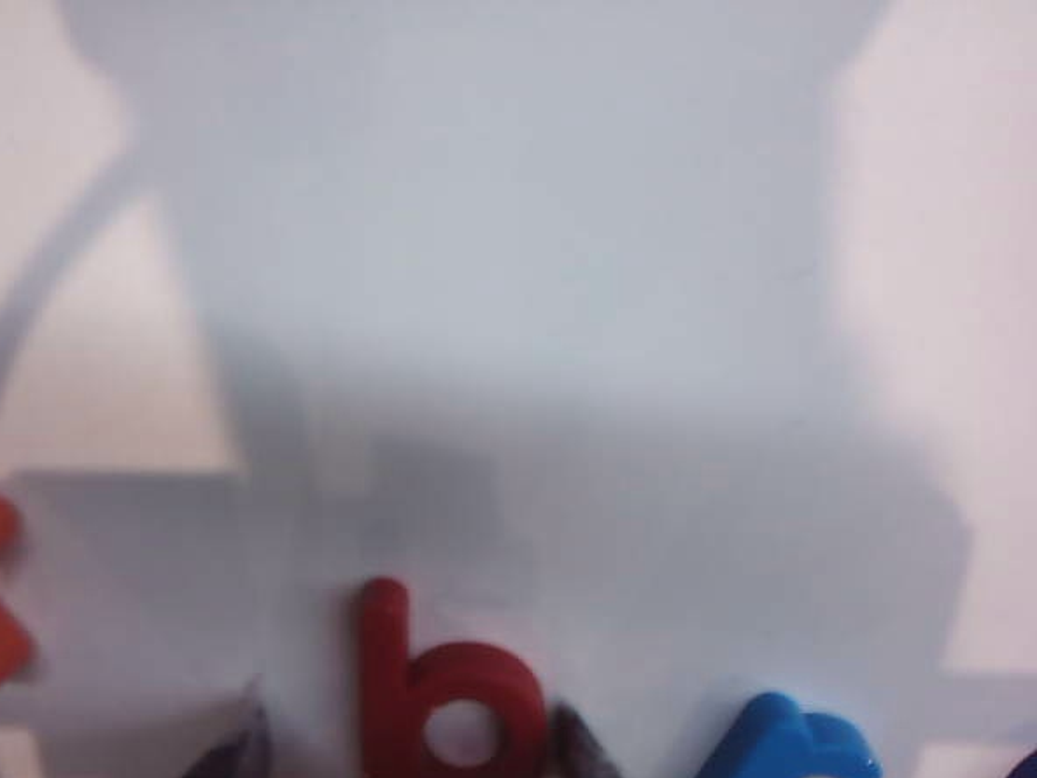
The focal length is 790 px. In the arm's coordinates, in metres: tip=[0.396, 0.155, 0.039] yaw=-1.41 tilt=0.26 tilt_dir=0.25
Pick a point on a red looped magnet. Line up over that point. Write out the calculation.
Red looped magnet: at (400, 691)
Where the gripper would land: (413, 719)
Gap right in the picture ≈ -0.001 m
Gap up in the picture ≈ 0.004 m
Picture right, in the arm's axes = (cos(yaw), sin(yaw)) = (cos(-1.41), sin(-1.41)) = (0.160, -0.987)
Picture up, in the arm's axes = (-sin(yaw), cos(yaw)) = (0.987, 0.160)
Move = gap right × picture right + gap up × picture up = -0.001 × (0.160, -0.987) + 0.004 × (0.987, 0.160) = (0.004, 0.002) m
New position = tip + move = (0.396, 0.155) + (0.004, 0.002) = (0.400, 0.157) m
Length of the move = √(0.004² + 0.002²) = 0.004 m
Lined up before moving (within 0.02 m)? 0.004 < 0.02, so yes
